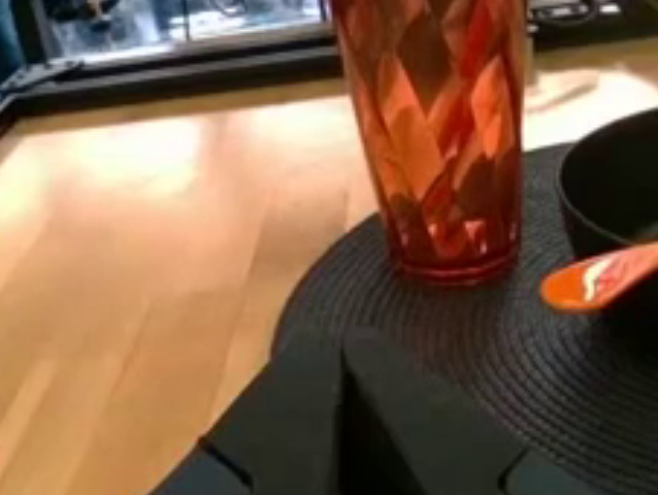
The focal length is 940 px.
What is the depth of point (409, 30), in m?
0.399
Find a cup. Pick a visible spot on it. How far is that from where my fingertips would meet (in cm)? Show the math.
Where the fingertips would meet: at (334, 371), depth ≈ 11.0 cm
Cup: at (435, 65), depth ≈ 40.6 cm
Ahead = object depth - fingertip depth = 40.6 - 11.0 = 29.6 cm
Right of the fingertips ≈ 7.1 cm
Down from the fingertips ≈ -8.0 cm
Straight-line distance = √(ahead² + right² + down²) = √(29.6² + 7.1² + (-8.0)²) = 31.5 cm
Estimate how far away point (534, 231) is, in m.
0.486
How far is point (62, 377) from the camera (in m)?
0.453
